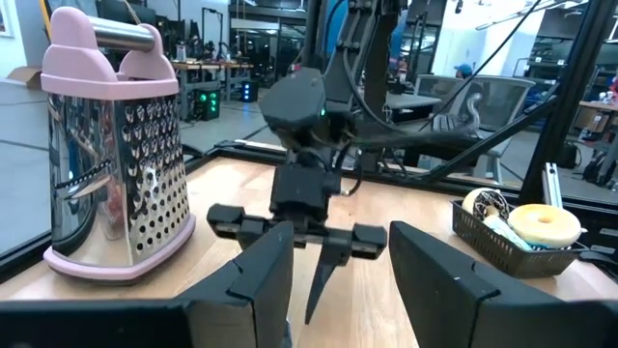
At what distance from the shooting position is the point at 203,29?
4.62 m

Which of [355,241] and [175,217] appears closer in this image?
[355,241]

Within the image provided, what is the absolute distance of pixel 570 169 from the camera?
12.845 feet

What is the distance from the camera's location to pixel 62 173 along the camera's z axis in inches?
11.38

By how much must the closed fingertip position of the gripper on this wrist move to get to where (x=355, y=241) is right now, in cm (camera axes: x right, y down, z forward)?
(3.3, 4.3, 19.3)

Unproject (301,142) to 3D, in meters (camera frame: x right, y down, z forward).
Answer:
(-0.010, -0.034, 0.312)

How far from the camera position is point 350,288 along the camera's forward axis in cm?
36.5

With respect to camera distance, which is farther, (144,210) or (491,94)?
(491,94)

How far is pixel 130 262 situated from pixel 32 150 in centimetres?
357.2

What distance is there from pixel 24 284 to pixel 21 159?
10.652 ft

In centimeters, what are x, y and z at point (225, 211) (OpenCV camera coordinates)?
(-8.6, 3.4, 31.3)

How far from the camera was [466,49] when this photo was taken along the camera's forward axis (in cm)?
379.6

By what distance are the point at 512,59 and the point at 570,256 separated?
4.34m

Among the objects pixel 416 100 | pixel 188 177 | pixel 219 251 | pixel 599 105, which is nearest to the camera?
pixel 219 251

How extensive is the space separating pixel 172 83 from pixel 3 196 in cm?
257.8

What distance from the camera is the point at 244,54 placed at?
5086 mm

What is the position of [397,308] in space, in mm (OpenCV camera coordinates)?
(94, 145, 343)

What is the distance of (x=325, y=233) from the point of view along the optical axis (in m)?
0.31

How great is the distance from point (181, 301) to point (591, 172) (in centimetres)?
485.6

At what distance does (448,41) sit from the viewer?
3.78 meters

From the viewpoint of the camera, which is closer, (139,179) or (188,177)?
(139,179)

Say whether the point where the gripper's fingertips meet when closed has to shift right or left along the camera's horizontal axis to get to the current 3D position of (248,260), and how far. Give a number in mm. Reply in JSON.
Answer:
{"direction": "left", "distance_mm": 25}

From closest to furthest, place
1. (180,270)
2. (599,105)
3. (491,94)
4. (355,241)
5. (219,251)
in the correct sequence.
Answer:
1. (355,241)
2. (180,270)
3. (219,251)
4. (491,94)
5. (599,105)

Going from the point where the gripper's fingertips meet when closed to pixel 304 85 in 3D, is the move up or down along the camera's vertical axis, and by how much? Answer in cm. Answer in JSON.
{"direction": "up", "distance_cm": 10.9}

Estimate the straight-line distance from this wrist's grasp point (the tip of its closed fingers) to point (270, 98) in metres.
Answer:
0.22

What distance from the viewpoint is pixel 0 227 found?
1749 mm

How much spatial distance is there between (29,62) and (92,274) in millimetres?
5509
